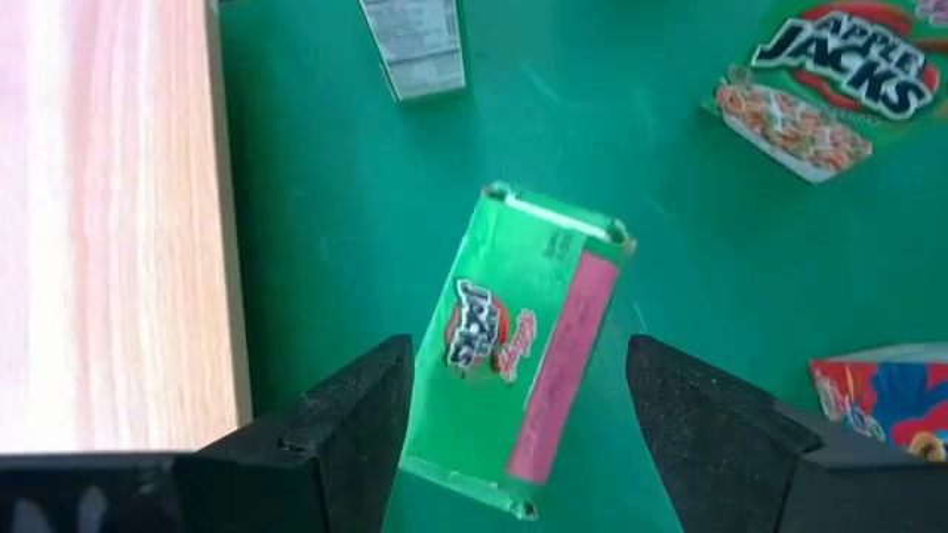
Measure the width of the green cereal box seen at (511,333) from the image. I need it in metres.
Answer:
About 0.042 metres.
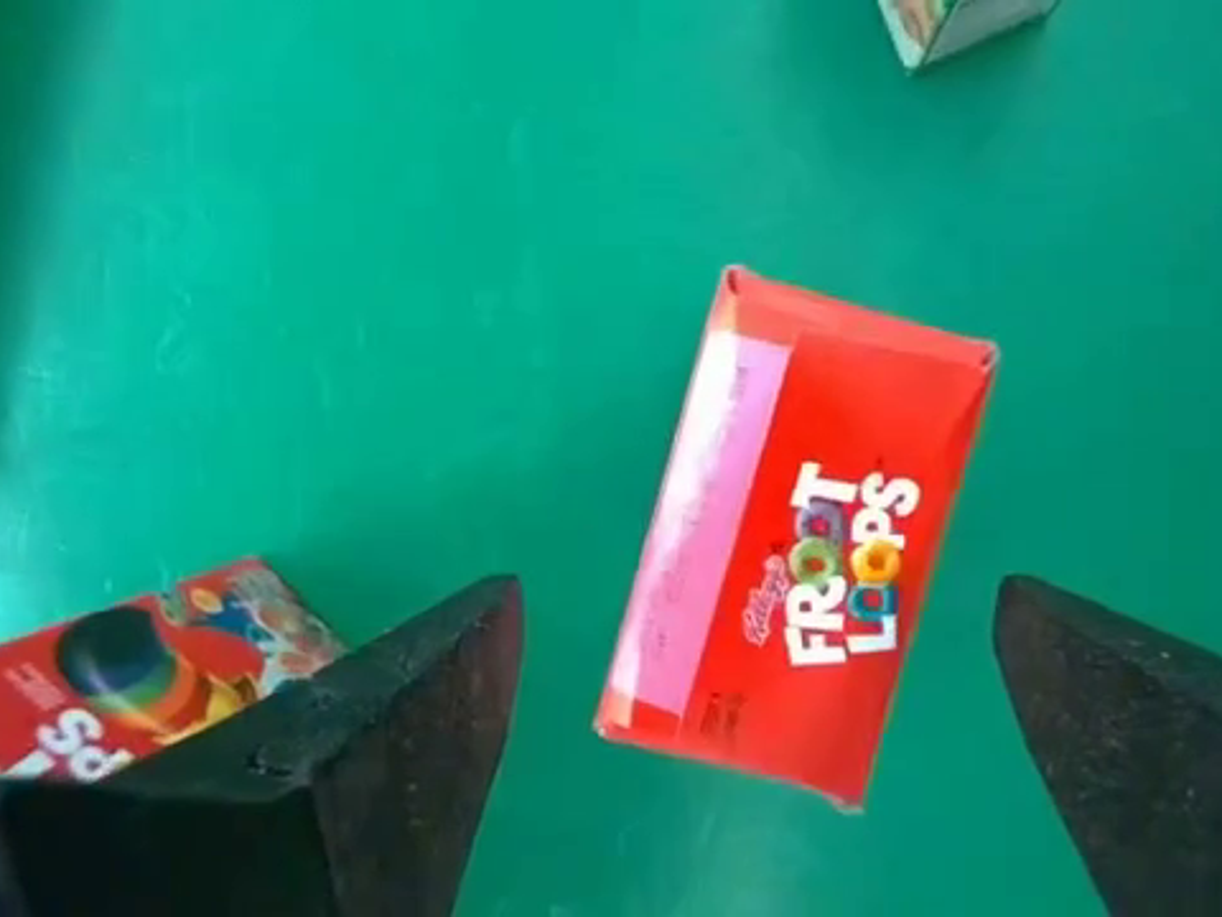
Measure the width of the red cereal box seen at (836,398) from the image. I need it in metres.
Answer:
About 0.042 metres.
